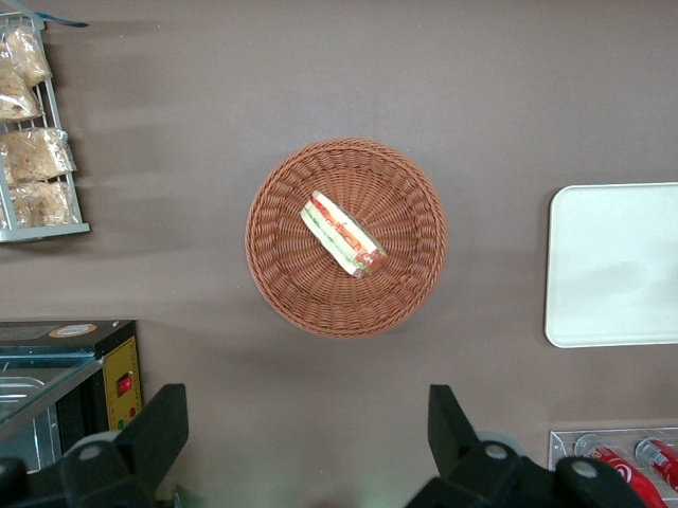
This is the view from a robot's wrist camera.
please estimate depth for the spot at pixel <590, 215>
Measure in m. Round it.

0.62 metres

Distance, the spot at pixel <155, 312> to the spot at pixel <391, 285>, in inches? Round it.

15 inches

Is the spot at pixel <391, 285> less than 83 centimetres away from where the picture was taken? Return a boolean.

true

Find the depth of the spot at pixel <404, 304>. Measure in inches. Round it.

23 inches

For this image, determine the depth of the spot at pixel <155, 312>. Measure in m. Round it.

0.64 metres

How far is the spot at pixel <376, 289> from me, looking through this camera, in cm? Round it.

62 centimetres

